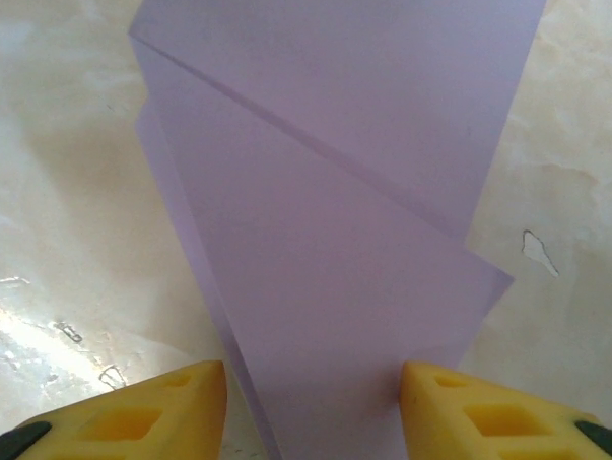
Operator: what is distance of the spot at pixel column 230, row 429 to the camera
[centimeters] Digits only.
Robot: 10.6
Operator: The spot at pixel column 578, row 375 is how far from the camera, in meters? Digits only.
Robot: 0.117
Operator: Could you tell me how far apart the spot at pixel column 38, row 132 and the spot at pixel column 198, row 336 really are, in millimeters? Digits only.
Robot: 69
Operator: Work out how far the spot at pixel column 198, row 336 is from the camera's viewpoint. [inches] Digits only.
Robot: 4.2
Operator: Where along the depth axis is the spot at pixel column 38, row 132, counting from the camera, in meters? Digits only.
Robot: 0.107
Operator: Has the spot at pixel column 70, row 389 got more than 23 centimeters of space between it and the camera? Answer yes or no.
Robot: No
